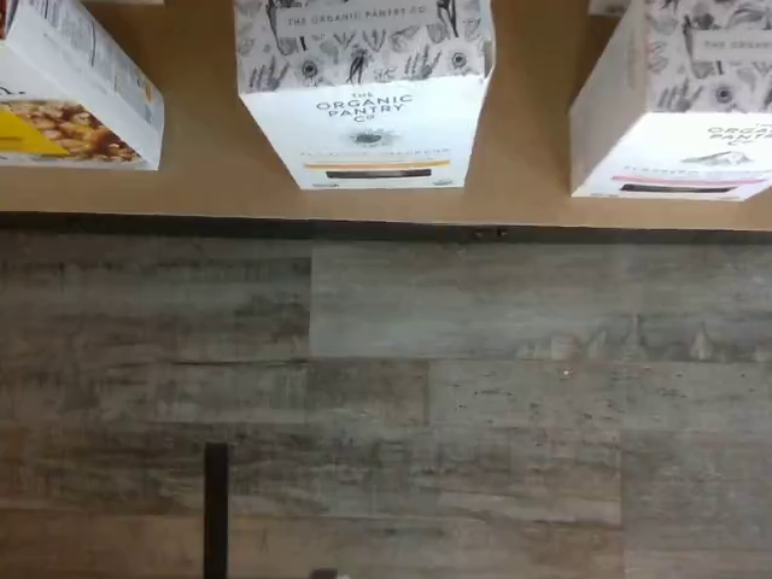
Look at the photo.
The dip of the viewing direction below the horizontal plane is 83 deg.
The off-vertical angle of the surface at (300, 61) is 84 deg.
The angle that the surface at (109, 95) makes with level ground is 89 deg.
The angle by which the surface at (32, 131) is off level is 88 deg.
